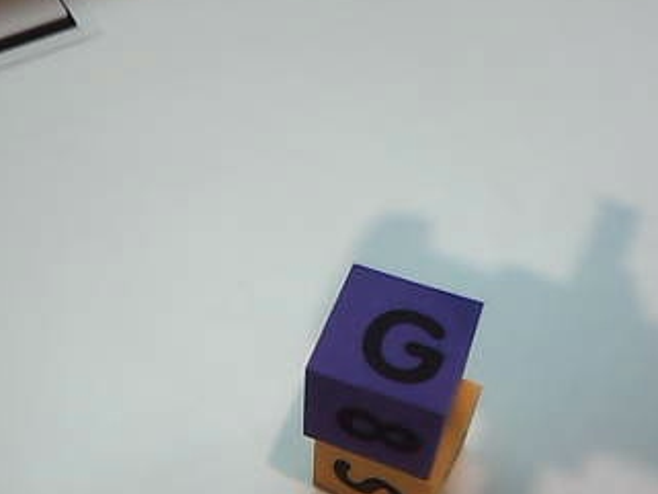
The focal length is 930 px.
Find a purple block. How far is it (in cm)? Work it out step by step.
Pixel: (386, 365)
Endpoints: (358, 451), (413, 284)
Apparent size = √((413 - 358)² + (451 - 284)²) = 176 px
Physical size ≈ 6.8 cm
Depth = focal length × physical size / apparent size = 930 × 6.8 / 176 = 35.9 cm
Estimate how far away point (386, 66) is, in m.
0.570
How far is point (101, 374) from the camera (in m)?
0.452
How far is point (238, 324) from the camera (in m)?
0.463
